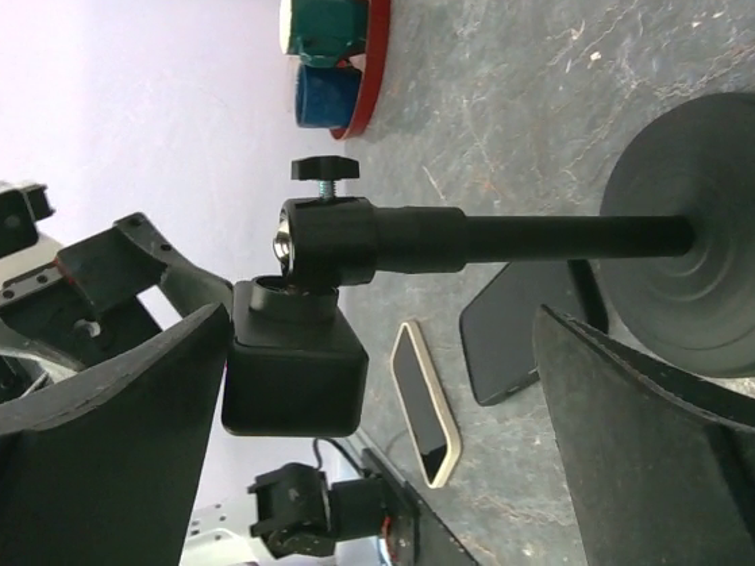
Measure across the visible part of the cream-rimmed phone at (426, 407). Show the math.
True size ≈ 15.8 cm
Edges: (400, 325), (449, 478)
Size in pixels = √((449 - 400)² + (478 - 325)²) = 161 px
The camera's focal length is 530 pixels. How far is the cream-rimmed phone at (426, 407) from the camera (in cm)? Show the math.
Distance from the camera = focal length · true size / size in pixels = 530 · 15.8 / 161 = 52.0 cm
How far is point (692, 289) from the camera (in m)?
0.206
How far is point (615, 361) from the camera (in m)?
0.100
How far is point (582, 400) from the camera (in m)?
0.112
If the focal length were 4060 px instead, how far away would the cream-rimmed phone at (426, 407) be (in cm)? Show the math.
Distance from the camera = focal length · true size / size in pixels = 4060 · 15.8 / 161 = 398.4 cm
